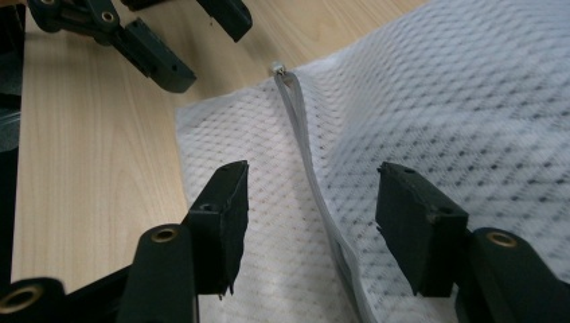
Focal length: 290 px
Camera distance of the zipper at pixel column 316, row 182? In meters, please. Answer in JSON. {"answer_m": 0.163}
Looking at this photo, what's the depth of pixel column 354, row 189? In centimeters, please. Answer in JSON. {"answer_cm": 15.4}
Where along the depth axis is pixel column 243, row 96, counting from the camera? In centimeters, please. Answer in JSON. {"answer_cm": 21.4}
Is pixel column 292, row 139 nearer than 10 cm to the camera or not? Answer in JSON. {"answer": false}
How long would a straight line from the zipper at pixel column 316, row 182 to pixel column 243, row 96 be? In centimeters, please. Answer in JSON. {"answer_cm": 9.2}
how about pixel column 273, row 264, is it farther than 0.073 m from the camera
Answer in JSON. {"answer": true}
